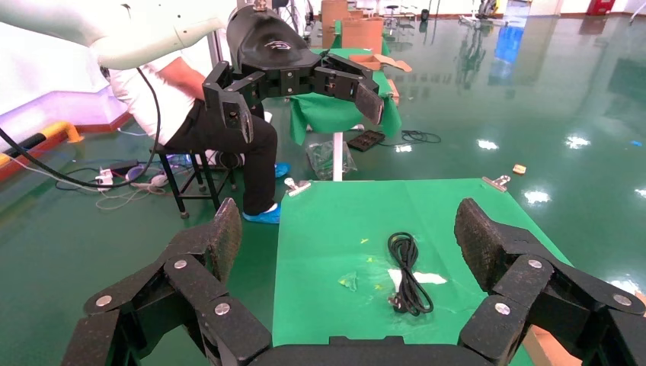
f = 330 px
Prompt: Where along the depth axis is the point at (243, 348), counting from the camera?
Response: Roughly 7.0cm.

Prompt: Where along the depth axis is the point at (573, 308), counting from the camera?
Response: Roughly 8.9cm.

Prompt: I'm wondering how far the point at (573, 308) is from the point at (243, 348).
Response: Estimated: 8.7cm.

